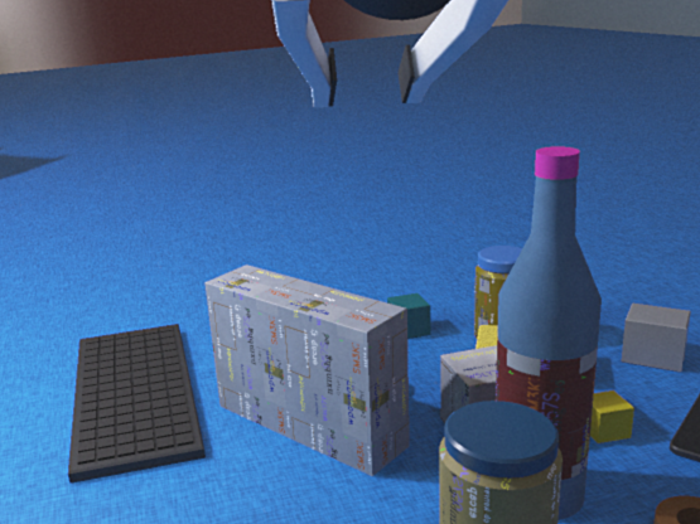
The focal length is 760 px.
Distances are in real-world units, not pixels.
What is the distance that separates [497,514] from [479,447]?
45 mm

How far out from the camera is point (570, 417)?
60.4 centimetres

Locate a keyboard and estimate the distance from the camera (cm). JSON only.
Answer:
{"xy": [133, 404], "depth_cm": 80.3}

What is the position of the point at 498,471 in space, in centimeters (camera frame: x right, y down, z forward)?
(9.7, 13.7, 50.2)

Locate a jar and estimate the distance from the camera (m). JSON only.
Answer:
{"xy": [498, 493], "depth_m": 0.504}

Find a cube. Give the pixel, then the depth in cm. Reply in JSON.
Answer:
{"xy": [611, 417], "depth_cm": 73.0}

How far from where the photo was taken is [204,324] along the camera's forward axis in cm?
102.1

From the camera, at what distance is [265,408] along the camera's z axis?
76.9 cm

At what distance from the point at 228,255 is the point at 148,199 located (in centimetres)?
44.6

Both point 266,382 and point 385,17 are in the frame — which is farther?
point 266,382

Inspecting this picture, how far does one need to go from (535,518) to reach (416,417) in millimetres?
280

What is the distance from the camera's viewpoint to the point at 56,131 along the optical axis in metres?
2.505

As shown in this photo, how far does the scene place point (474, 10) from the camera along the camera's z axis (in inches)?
13.26

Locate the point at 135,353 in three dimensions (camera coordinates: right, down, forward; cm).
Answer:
(-26.3, 11.2, 91.0)

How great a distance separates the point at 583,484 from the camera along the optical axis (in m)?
0.643

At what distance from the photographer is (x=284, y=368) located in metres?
0.729

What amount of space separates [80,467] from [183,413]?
0.393ft

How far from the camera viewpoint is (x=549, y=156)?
555 millimetres
